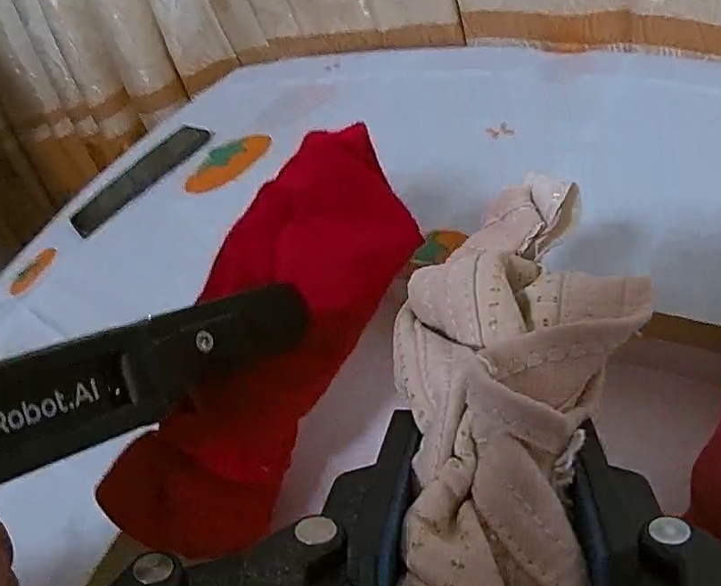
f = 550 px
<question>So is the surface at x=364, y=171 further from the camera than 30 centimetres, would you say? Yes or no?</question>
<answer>No.</answer>
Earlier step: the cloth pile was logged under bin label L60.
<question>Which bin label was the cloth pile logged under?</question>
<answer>The cloth pile was logged under bin label L60.</answer>
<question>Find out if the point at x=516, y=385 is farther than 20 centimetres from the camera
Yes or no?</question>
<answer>No.</answer>
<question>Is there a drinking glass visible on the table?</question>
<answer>No, there isn't</answer>
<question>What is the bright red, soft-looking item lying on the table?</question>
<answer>A piece of red cloth</answer>
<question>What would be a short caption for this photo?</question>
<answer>Robot gripper handling fabric over a table</answer>
